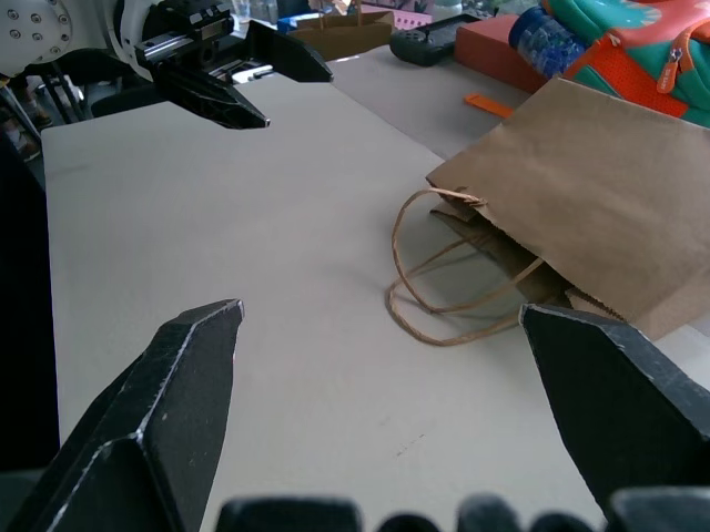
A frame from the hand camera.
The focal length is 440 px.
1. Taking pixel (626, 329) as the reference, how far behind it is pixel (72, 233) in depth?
About 347 mm.
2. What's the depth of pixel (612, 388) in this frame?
About 73 mm.
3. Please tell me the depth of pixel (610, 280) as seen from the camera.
About 266 mm.
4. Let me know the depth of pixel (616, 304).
About 260 mm.
